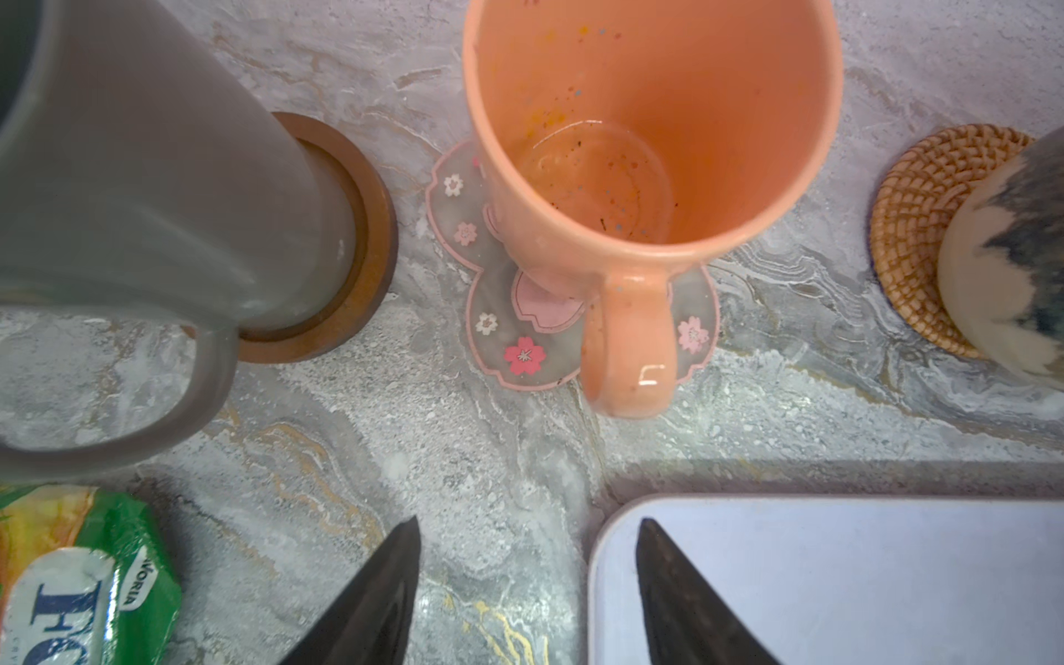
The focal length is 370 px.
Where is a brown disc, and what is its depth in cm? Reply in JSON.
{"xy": [936, 174], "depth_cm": 18.0}
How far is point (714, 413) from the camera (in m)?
0.176
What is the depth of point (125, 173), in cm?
7.3
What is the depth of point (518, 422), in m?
0.175
